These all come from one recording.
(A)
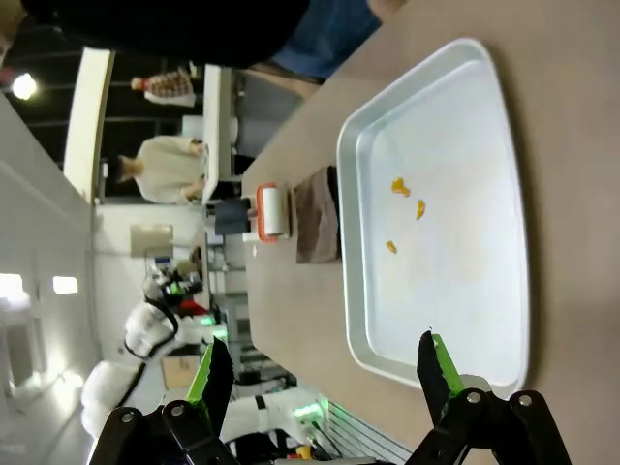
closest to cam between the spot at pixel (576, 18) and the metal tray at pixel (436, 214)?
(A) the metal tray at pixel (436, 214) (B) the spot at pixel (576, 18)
(B)
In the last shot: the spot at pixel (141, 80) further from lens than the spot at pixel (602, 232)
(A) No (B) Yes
(B)
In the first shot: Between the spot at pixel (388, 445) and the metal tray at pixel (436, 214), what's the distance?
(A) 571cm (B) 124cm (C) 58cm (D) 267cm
(C)
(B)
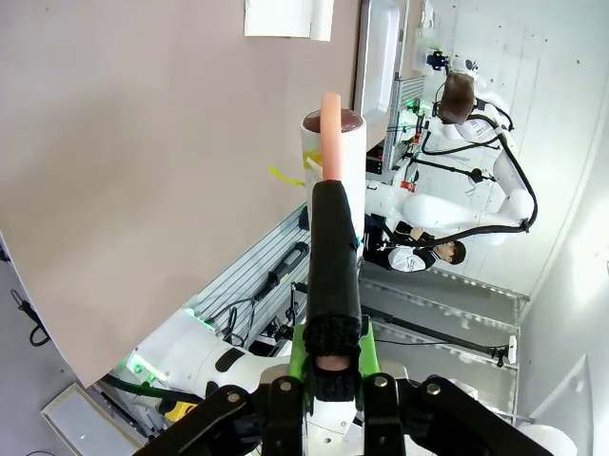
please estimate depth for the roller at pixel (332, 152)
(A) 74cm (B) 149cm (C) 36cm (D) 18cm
(D)
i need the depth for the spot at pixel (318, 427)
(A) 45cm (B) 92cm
(A)
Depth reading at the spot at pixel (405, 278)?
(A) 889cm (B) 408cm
(B)
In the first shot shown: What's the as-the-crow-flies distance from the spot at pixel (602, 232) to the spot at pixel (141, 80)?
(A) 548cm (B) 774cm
(A)
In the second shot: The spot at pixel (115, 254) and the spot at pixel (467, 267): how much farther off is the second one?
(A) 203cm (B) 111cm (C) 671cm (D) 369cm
(D)
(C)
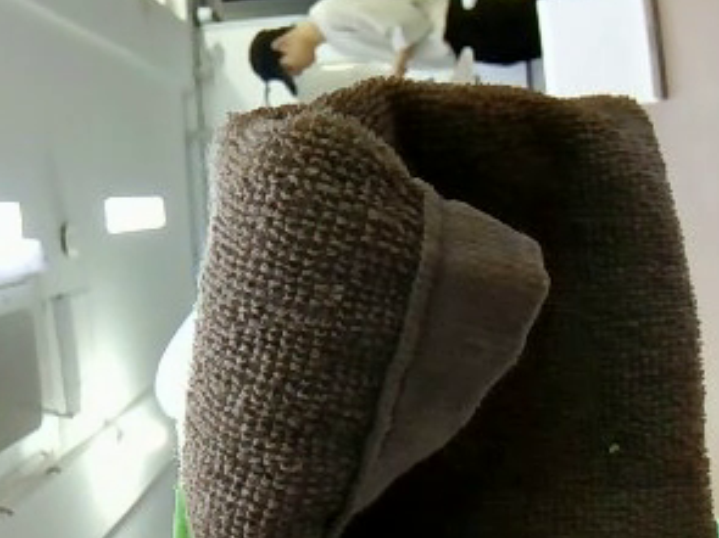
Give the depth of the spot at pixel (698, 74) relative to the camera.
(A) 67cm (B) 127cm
(A)
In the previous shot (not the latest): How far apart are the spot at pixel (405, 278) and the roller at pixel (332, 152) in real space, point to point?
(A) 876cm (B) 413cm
(B)
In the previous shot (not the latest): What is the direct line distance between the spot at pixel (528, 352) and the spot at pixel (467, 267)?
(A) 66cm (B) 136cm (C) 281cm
(B)
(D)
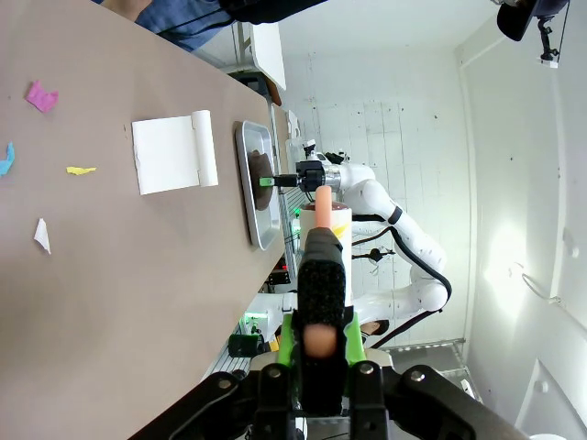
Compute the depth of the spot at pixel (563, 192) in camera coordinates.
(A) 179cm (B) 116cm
(A)
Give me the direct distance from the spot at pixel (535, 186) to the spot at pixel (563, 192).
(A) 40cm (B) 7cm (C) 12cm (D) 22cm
(A)
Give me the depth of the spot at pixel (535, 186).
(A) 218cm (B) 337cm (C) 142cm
(A)
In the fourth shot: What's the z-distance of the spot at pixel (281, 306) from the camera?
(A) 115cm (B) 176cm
(A)
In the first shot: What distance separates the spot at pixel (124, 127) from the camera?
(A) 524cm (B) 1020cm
(A)
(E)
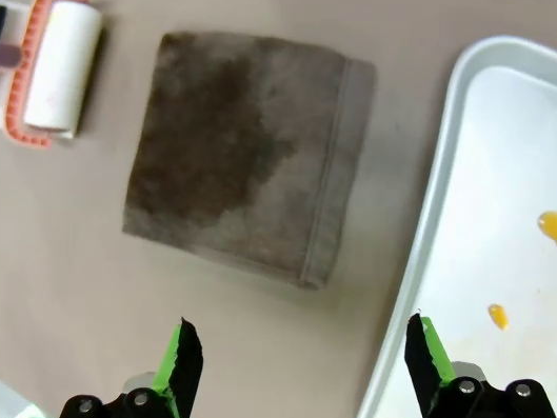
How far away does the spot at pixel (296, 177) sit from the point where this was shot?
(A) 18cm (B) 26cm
(B)
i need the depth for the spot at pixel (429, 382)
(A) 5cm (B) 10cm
(B)
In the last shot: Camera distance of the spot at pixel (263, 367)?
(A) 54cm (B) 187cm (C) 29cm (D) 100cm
(C)
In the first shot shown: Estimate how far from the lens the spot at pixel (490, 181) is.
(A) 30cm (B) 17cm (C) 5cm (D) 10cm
(A)
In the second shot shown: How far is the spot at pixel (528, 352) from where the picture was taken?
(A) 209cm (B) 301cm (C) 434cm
(B)
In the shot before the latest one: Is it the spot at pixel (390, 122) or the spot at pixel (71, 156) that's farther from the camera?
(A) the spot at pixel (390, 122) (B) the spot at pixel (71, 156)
(A)
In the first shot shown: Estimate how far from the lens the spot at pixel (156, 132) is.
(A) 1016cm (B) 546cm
(B)
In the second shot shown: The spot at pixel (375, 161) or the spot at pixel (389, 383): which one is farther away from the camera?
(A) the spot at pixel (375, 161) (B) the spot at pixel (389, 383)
(A)
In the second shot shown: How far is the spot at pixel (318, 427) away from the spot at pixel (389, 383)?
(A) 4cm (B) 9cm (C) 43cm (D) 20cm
(C)
